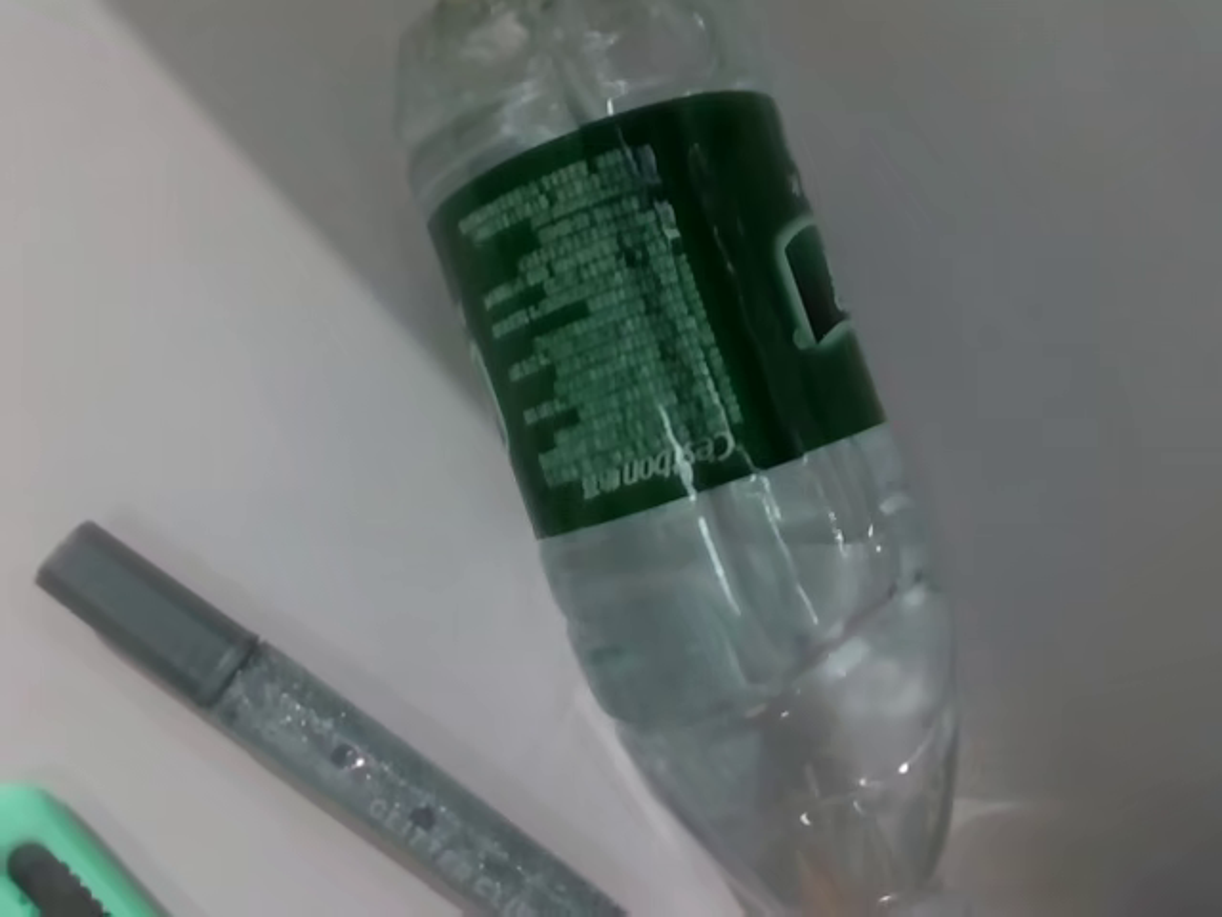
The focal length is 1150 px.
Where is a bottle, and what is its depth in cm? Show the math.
Location: (604, 172)
Opposite edges: (527, 503), (871, 387)
Span in the image = √((871 - 527)² + (503 - 387)²) = 363 px
Physical span ≈ 5.5 cm
Depth = focal length × physical span / span in the image = 1150 × 5.5 / 363 = 17.4 cm
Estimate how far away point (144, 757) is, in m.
0.18
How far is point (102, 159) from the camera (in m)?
0.19
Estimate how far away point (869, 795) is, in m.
0.17
